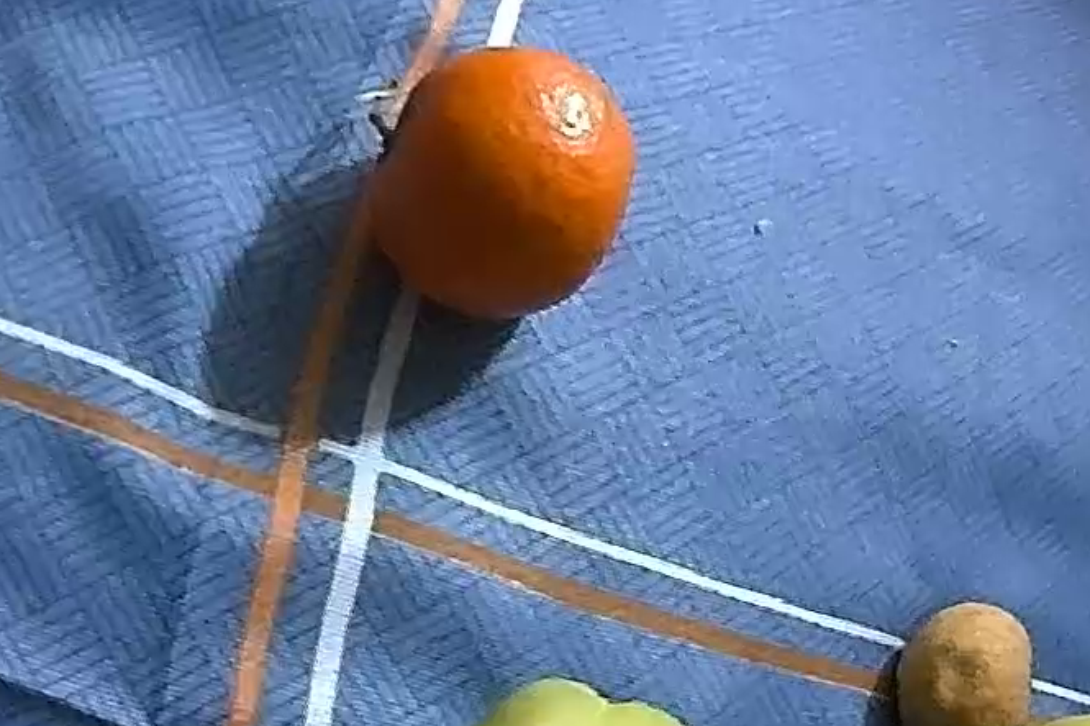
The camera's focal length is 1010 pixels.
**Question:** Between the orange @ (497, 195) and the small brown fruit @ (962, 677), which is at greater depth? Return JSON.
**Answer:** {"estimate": "small brown fruit"}

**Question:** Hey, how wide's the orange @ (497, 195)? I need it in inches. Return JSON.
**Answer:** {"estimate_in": 1.2}

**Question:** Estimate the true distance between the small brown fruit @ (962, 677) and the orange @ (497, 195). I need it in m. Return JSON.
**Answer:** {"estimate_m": 0.101}

